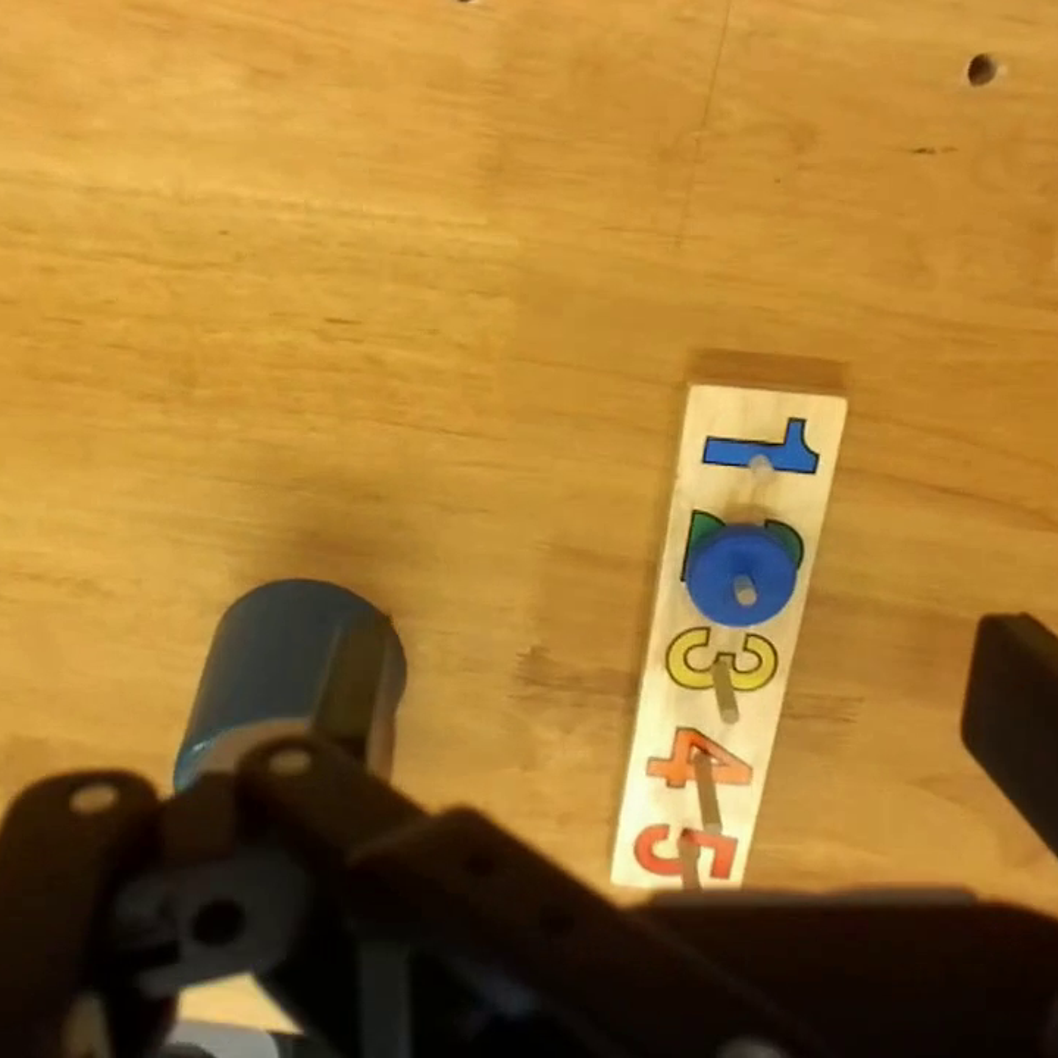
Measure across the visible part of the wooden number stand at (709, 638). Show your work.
True size ≈ 5.5 cm
Endpoints: (649, 629), (794, 652)
Size in pixels = √((794 - 649)² + (652 - 629)²) = 147 px
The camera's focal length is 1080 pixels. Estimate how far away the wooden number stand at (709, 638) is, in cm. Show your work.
Depth = focal length · true size / size in pixels = 1080 · 5.5 / 147 = 40.4 cm
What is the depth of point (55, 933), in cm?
8.7
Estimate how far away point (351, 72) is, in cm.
34.0
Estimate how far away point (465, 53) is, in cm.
33.6
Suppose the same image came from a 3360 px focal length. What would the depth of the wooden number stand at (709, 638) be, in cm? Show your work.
Depth = focal length · true size / size in pixels = 3360 · 5.5 / 147 = 125.7 cm
